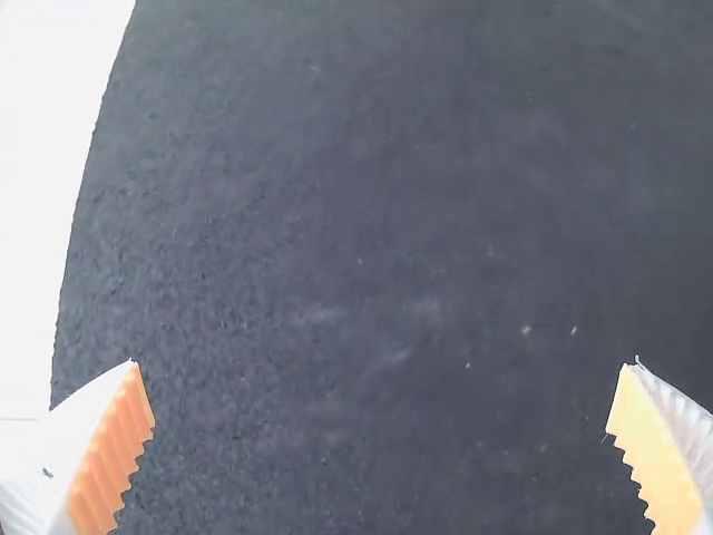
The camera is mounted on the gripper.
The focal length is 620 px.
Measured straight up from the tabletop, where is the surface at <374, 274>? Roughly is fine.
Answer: 0.00m
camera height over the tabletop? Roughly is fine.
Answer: 0.30m
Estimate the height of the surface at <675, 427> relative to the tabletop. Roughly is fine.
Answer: 0.20m
